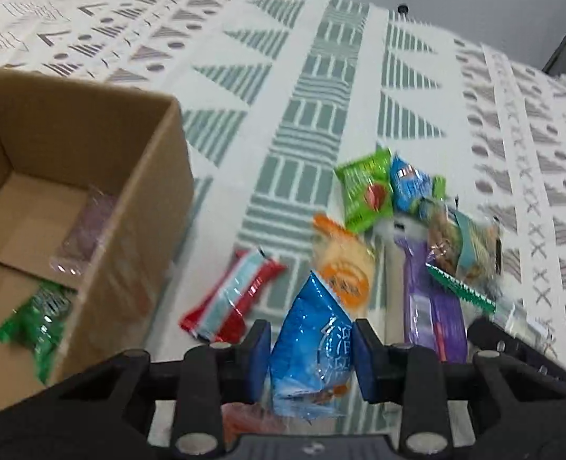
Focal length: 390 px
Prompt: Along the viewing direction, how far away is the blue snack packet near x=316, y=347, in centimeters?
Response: 13.3

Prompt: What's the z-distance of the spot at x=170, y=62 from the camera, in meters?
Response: 0.343

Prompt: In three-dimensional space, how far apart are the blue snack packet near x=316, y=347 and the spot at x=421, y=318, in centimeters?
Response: 9.6

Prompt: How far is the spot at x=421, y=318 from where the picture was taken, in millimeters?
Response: 203

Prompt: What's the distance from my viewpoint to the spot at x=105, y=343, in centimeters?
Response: 13.4

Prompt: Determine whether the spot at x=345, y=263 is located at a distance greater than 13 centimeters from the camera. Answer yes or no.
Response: Yes.

